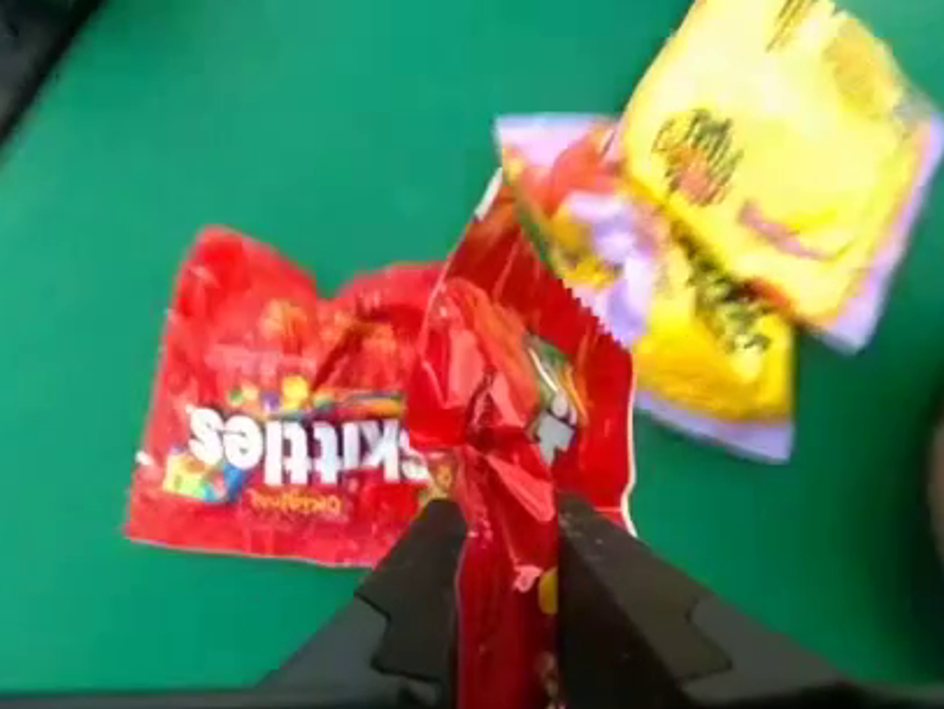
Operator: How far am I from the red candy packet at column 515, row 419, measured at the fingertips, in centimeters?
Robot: The red candy packet at column 515, row 419 is 2.2 centimeters away.
